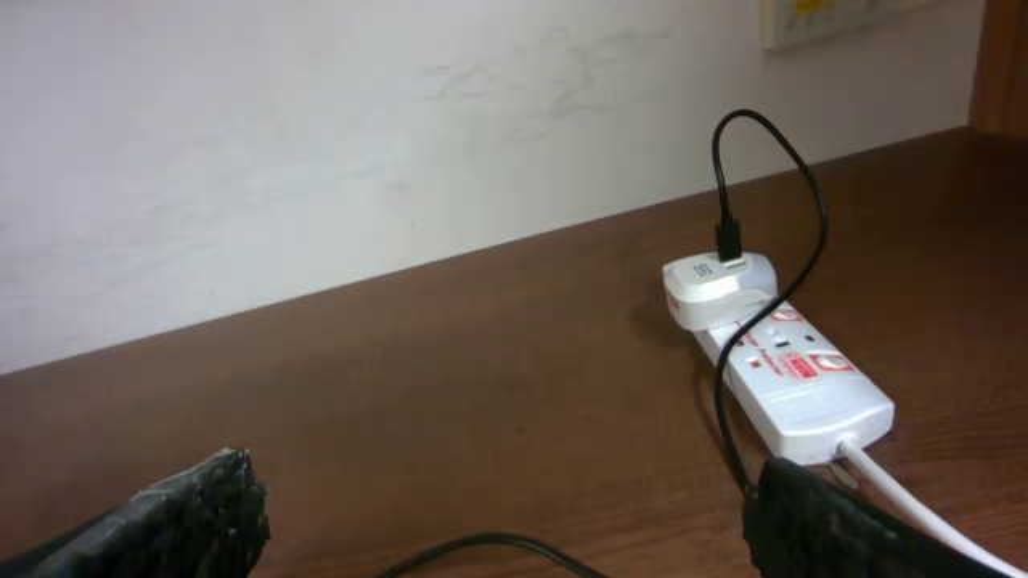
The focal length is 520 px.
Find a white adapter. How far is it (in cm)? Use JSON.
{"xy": [718, 291], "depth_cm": 34.4}
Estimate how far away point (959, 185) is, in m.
0.49
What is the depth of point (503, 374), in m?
0.41
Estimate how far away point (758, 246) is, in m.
0.49
